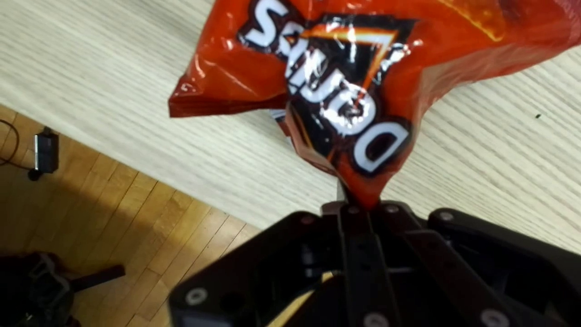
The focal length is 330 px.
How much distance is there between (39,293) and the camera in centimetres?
92.7

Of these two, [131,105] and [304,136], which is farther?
[131,105]

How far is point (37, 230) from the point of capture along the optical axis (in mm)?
1048

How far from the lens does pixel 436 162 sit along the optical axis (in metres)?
0.184

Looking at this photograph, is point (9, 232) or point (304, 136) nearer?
point (304, 136)

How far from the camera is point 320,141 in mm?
115

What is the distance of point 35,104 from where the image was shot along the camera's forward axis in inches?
6.71

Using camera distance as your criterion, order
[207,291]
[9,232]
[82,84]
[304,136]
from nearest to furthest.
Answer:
[207,291] → [304,136] → [82,84] → [9,232]

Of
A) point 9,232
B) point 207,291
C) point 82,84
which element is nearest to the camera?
point 207,291

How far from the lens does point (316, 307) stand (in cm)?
8.2

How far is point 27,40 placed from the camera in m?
0.159

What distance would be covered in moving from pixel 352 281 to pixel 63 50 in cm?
17.0

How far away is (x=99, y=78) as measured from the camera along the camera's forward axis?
0.544 feet

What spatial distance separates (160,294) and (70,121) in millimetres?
1139

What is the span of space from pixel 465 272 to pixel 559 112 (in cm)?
14.1

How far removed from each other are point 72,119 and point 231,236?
3.056 ft

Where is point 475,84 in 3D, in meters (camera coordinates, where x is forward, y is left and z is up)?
(0.168, -0.093, 0.038)

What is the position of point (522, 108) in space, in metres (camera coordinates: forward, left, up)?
(0.173, -0.120, 0.027)

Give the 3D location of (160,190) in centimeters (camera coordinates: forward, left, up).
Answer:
(99.9, 40.0, -9.1)

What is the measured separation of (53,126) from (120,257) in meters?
1.070

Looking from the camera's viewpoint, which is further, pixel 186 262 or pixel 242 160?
pixel 186 262

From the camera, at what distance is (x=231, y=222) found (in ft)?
3.424

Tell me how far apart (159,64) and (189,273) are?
1.080 meters
